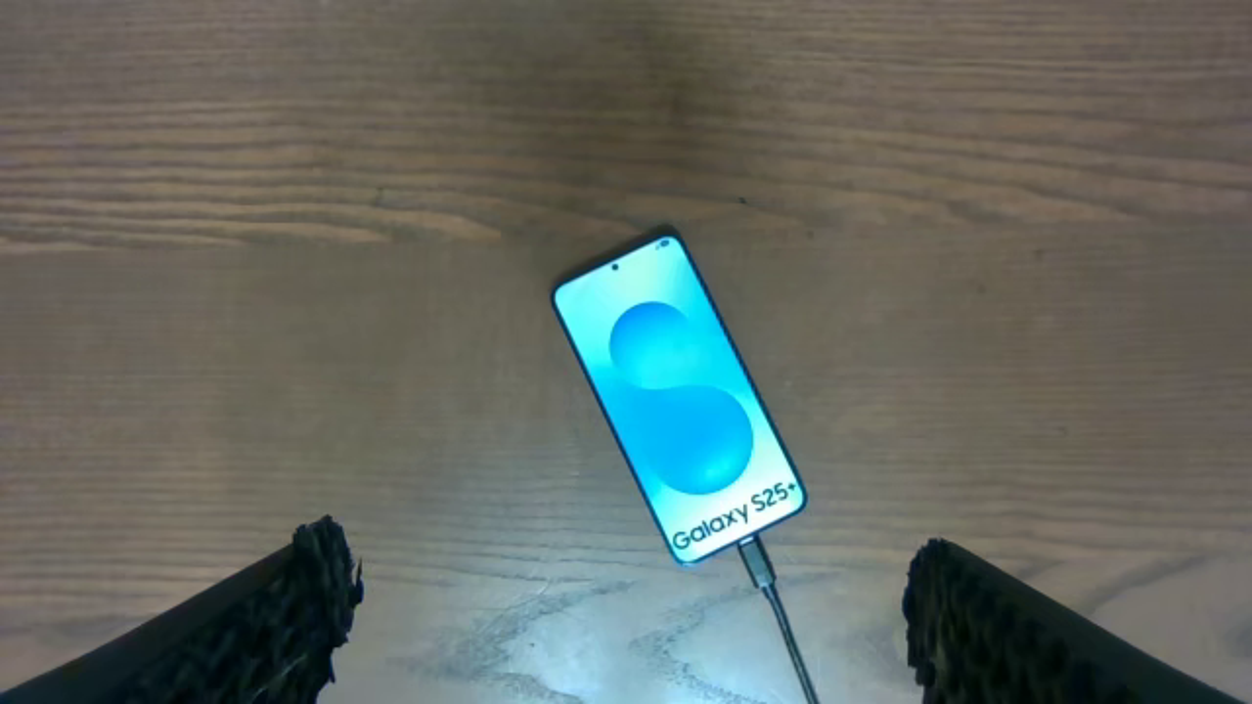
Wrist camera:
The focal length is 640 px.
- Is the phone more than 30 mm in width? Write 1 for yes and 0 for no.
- 1
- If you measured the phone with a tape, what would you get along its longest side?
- 158 mm.
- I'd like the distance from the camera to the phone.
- 321 mm.
